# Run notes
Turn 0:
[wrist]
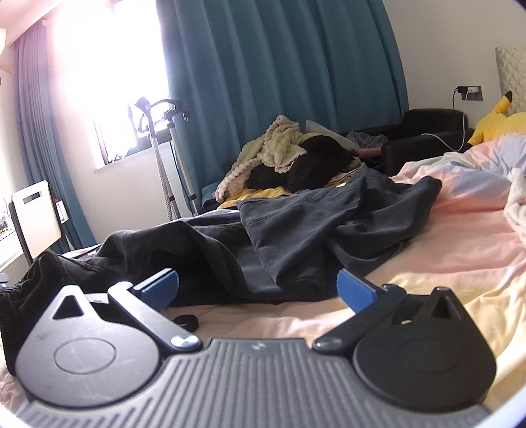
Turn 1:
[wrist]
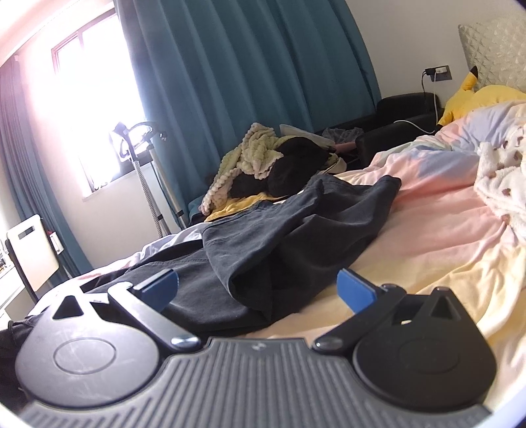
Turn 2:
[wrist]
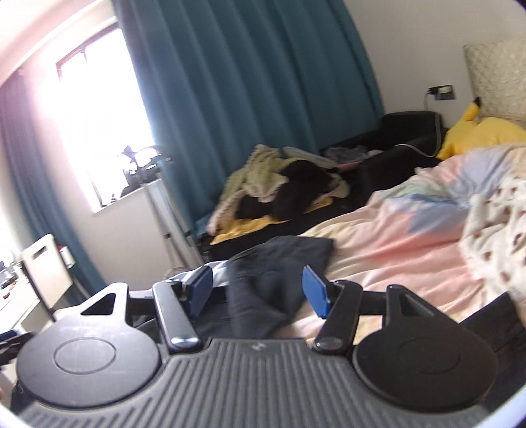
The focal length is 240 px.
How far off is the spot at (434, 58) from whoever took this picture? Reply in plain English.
90 cm, roughly.

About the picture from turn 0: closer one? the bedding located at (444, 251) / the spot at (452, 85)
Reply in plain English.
It's the bedding located at (444, 251).

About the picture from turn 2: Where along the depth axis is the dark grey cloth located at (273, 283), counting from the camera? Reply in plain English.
The dark grey cloth located at (273, 283) sits about 51 cm away.

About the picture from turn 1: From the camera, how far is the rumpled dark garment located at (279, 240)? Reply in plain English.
About 33 cm.

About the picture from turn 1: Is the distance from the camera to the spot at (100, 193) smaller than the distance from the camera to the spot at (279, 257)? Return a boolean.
false

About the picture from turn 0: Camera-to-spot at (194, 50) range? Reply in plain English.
126 cm from the camera.

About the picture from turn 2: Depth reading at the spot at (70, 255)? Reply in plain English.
About 150 cm.

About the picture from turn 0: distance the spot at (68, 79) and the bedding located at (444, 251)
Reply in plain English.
About 226 cm apart.

